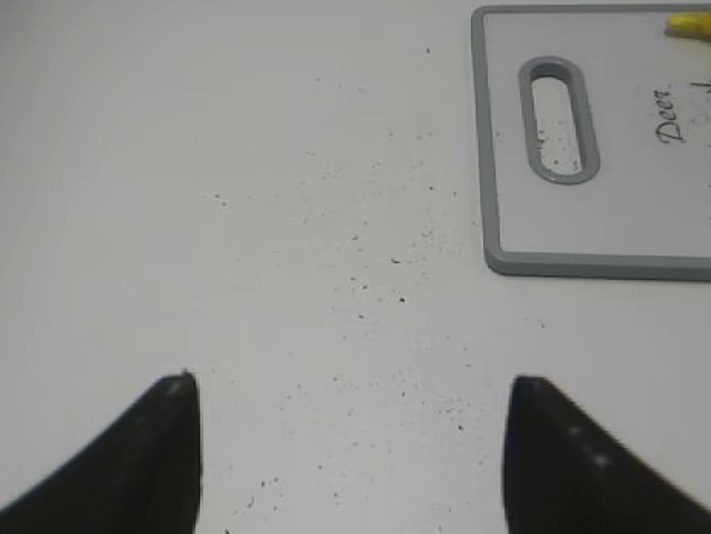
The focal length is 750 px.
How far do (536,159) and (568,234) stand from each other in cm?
5.5

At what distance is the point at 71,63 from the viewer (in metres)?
0.511

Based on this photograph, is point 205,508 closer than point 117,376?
Yes

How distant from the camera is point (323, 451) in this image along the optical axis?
1.120 feet

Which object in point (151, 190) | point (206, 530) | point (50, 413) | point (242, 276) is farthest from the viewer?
point (151, 190)

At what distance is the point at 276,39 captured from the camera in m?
0.515

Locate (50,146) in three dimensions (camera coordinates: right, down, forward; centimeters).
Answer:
(-18.9, -7.4, 46.3)

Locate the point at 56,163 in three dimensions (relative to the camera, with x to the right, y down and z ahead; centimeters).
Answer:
(-18.2, -6.3, 45.5)

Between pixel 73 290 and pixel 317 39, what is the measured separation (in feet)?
0.781

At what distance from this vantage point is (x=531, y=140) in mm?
443

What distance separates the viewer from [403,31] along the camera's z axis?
1.686ft

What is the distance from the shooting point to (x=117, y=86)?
1.621ft

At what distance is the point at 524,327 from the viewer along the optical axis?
37.5 centimetres

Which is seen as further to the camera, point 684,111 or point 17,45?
point 17,45

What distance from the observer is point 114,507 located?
83mm

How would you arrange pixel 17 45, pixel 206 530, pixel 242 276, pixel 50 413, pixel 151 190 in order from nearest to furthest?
pixel 206 530 < pixel 50 413 < pixel 242 276 < pixel 151 190 < pixel 17 45

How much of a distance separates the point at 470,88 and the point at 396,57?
57 millimetres

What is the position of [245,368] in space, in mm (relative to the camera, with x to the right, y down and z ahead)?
(-53, 49, 367)

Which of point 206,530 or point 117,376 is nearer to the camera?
point 206,530

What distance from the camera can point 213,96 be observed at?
0.484 metres

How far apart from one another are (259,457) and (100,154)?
22.3cm

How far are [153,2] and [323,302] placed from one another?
0.298 meters

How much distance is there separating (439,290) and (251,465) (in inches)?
5.00
